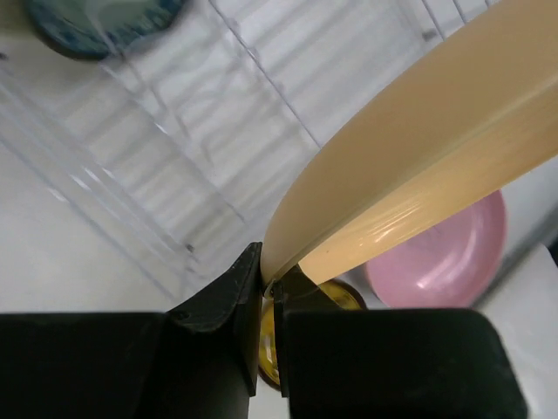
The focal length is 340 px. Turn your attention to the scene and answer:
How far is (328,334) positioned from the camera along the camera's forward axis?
1.27 inches

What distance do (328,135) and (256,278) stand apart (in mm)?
298

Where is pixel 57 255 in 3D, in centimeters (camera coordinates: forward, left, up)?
(32.3, 21.5, -3.9)

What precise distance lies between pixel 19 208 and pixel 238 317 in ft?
1.076

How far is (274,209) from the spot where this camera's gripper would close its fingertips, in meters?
0.229

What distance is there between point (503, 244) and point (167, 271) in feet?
1.319

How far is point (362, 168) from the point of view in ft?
0.260

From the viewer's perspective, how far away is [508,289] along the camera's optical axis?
49.8cm

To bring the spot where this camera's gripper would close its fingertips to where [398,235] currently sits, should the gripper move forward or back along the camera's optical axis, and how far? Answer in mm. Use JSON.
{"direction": "forward", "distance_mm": 77}

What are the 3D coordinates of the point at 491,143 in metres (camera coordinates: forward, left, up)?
(0.209, -0.130, 0.044)

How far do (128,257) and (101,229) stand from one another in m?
0.038

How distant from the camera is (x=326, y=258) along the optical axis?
0.204m

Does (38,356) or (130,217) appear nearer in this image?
(38,356)

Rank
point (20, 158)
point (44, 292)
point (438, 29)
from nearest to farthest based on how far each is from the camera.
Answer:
1. point (20, 158)
2. point (44, 292)
3. point (438, 29)

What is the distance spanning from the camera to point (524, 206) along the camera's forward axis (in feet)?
1.588

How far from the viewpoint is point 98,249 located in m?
0.333

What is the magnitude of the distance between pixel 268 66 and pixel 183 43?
0.281 feet

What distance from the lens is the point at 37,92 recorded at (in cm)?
29.6

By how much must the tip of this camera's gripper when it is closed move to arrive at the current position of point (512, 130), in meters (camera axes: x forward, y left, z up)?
(0.056, -0.146, 0.067)

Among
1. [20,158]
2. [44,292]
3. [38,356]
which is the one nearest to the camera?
[38,356]

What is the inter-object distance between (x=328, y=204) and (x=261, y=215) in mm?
290

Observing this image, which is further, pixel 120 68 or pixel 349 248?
pixel 120 68

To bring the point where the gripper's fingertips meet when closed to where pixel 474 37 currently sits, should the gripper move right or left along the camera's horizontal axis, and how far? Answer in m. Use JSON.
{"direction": "right", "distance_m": 0.046}

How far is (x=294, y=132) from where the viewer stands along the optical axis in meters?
0.369

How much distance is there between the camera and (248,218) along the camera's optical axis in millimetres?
371

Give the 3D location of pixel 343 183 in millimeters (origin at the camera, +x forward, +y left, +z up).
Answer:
(83, -15, 7)

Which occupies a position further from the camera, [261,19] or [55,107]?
[261,19]
